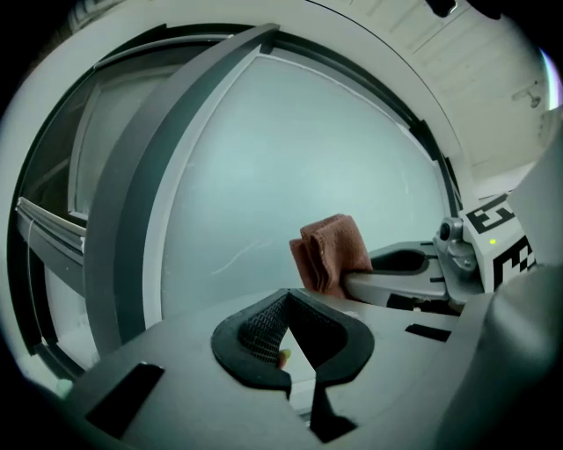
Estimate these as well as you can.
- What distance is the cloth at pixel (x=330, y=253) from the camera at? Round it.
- 0.12 meters
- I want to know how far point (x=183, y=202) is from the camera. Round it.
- 0.22 meters
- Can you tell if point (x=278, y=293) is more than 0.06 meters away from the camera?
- yes
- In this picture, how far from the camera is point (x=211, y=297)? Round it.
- 0.21 meters
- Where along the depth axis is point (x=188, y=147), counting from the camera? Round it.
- 0.22 meters
